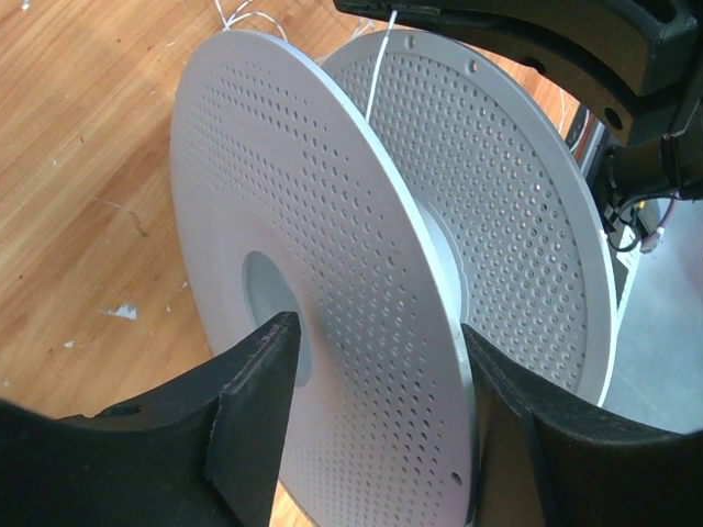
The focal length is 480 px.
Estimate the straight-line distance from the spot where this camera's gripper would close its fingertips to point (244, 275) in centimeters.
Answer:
5.6

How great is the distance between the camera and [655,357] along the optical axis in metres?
0.512

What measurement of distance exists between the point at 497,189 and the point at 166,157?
19.2 centimetres

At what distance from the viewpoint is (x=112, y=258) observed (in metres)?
0.248

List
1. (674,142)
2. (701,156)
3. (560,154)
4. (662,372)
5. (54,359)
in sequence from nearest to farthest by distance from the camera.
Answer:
1. (560,154)
2. (54,359)
3. (701,156)
4. (674,142)
5. (662,372)

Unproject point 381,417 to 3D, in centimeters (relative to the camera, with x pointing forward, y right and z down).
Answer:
(12.6, 0.8, 4.1)

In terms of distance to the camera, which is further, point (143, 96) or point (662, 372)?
point (662, 372)

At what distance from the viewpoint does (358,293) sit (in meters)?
0.119

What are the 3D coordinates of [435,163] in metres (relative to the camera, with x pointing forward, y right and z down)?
(0.168, 0.030, -0.036)

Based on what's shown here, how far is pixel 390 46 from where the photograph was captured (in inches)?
6.68

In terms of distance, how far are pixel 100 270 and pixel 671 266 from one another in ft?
1.979

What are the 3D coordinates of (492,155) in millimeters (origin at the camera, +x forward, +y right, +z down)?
(150, 45, -35)

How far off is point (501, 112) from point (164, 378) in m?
0.211

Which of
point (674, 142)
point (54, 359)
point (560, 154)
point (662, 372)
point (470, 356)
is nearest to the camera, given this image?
point (470, 356)

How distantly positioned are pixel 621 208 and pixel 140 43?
458 mm

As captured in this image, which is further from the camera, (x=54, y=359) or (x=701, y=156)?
(x=701, y=156)

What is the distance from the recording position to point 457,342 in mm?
100

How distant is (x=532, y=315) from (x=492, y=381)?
0.070 m

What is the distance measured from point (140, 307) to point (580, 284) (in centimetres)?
21.2

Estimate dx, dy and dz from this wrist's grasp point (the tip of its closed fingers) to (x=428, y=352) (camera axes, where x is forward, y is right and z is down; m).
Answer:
(-0.043, 0.011, 0.000)

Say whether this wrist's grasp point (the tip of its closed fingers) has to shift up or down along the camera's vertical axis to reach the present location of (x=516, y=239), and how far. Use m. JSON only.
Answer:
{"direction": "up", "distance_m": 0.028}

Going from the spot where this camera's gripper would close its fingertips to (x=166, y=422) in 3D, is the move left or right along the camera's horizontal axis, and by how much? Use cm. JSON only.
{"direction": "left", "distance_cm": 3.2}

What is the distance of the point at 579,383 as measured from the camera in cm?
14.4

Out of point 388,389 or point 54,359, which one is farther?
point 54,359

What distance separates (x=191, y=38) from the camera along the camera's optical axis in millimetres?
283

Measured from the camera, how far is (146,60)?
0.268m

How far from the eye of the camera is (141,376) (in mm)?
249
